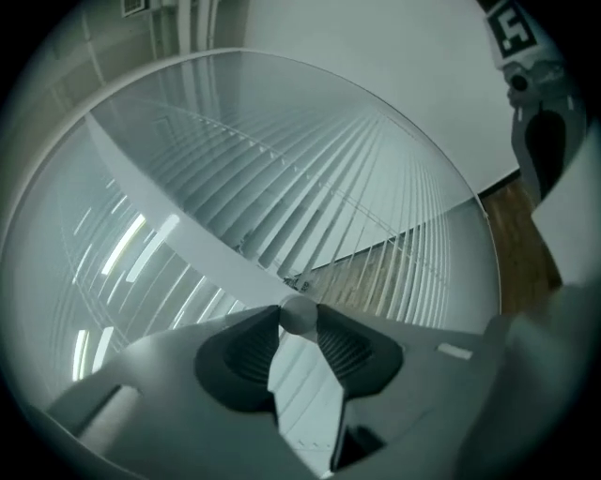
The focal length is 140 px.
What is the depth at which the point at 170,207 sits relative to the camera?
0.333 feet

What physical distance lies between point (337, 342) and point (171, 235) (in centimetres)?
14.7

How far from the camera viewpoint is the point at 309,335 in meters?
0.099

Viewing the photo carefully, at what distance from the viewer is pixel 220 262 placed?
9.8cm

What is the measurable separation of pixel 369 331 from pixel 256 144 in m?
0.251

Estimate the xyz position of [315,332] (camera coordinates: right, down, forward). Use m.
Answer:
(0.012, 0.074, 0.099)

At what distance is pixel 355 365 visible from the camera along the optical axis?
5.5cm

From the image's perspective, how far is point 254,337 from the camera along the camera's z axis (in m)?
0.067

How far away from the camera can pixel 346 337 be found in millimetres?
66

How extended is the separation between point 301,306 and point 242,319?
0.045m

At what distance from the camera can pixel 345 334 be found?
0.066 m

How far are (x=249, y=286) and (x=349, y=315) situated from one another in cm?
7.1

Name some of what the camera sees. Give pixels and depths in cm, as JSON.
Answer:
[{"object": "small round grey knob", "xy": [299, 316], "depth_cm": 9.9}]

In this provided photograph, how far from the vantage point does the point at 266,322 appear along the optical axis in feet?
0.264

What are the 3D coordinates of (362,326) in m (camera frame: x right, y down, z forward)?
(0.031, 0.044, 0.061)
